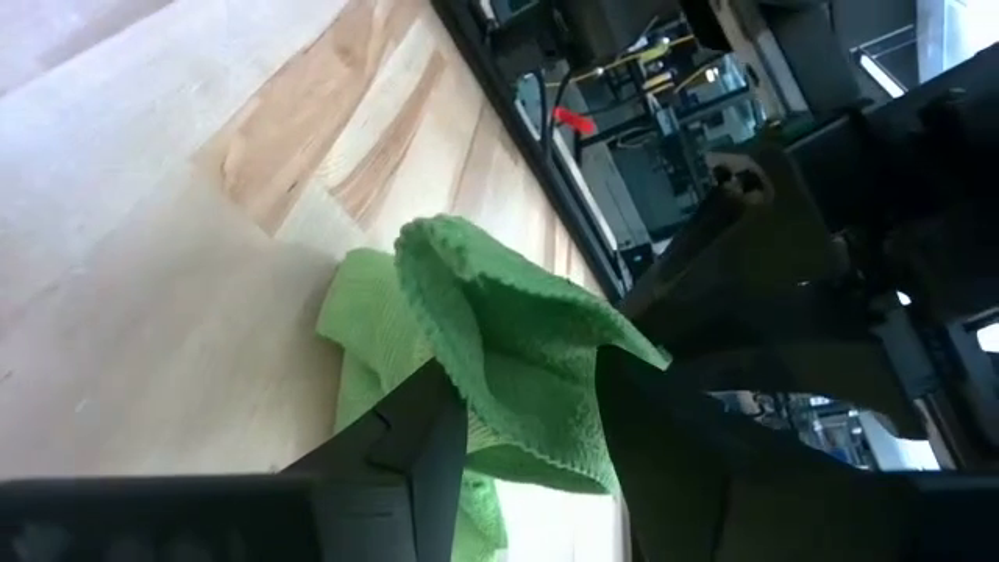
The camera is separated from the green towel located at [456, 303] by 4.0 inches.
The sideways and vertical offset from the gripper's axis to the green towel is 0.7 inches left and 0.6 inches up.
